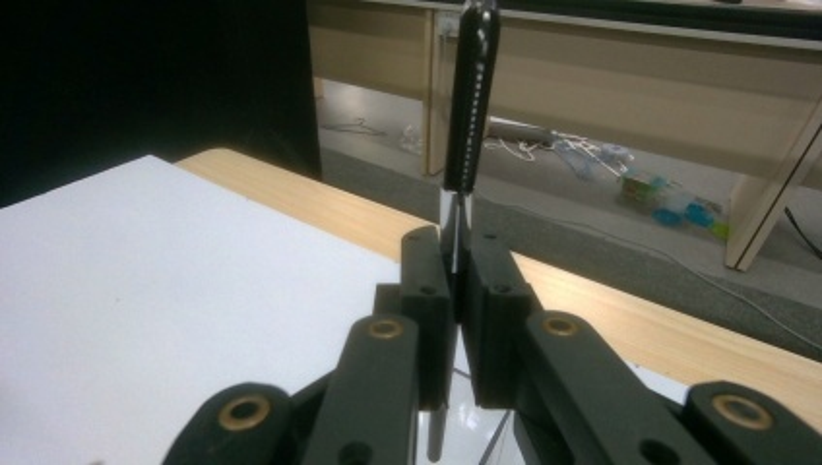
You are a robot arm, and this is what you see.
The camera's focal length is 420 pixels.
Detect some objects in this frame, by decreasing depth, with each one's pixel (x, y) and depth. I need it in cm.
white cable: [524, 154], 206.4 cm
white board: [134, 293], 33.6 cm

